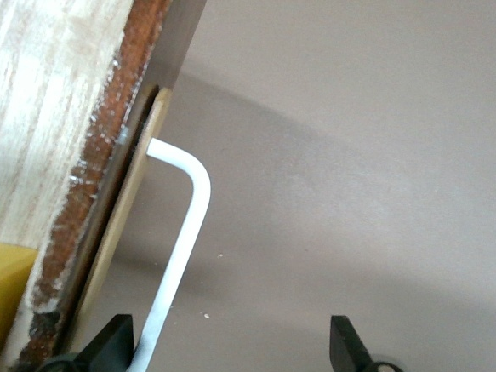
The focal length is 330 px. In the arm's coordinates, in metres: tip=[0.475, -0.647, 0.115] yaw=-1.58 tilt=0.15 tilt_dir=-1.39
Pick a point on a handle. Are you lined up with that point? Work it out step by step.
Handle: at (182, 247)
Spot straight below the gripper: (220, 270)
Offset right in the picture: about -0.021 m
Offset up in the picture: about 0.050 m
Picture right, in the arm's axes = (cos(yaw), sin(yaw)) = (cos(-1.58), sin(-1.58)) = (-0.009, -1.000)
Picture up, in the arm's axes = (-sin(yaw), cos(yaw)) = (1.000, -0.009)
Move = offset right * picture right + offset up * picture up = -0.021 * (-0.009, -1.000) + 0.050 * (1.000, -0.009) = (0.050, 0.021) m
Target = tip + move = (0.475, -0.647) + (0.050, 0.021) = (0.525, -0.626) m
Length of the move = sqrt(0.050^2 + 0.021^2) = 0.054 m
Lined up (within 0.02 m)? 0.054 >= 0.02, so no
